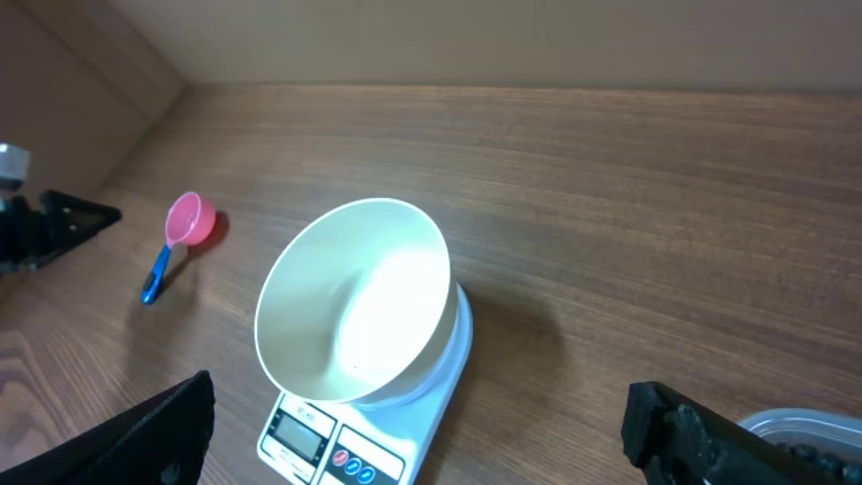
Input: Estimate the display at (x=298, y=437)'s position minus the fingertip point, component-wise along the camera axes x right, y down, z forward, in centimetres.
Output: (-11.1, 13.5, 28.2)
